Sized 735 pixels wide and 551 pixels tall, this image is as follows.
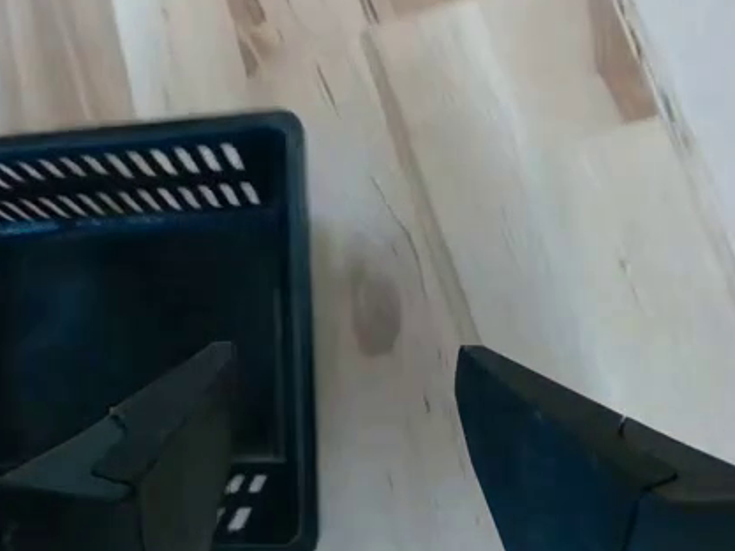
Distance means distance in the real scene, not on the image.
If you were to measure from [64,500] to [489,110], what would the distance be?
7.66 inches

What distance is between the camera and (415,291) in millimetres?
198

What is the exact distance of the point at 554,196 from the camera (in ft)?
0.662

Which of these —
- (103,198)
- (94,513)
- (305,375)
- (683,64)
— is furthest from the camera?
(683,64)

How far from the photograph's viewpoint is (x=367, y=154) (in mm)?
206

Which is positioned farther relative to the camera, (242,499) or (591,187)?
(591,187)

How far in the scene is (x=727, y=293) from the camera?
19.6cm

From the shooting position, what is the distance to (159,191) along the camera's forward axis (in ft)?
0.597

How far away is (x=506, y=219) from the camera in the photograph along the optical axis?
7.91 inches

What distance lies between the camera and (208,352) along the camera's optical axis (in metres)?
0.096

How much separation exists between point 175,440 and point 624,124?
0.630 ft

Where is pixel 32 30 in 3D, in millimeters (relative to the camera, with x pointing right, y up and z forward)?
(-136, 100, 217)

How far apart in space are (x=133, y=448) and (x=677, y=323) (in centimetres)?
18.3

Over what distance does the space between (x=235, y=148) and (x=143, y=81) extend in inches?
3.10

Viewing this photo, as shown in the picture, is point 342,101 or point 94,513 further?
point 342,101

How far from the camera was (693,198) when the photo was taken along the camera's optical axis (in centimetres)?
20.1

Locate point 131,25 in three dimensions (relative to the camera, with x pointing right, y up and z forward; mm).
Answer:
(-94, 100, 217)

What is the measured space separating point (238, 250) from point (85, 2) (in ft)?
0.409

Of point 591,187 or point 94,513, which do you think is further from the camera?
point 591,187

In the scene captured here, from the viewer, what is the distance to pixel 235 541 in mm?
136

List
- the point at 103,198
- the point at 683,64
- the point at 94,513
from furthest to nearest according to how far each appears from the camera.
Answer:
the point at 683,64 → the point at 103,198 → the point at 94,513

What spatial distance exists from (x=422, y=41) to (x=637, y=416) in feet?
0.485

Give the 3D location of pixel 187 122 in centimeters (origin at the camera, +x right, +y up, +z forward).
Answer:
(-5.0, 4.3, 15.4)
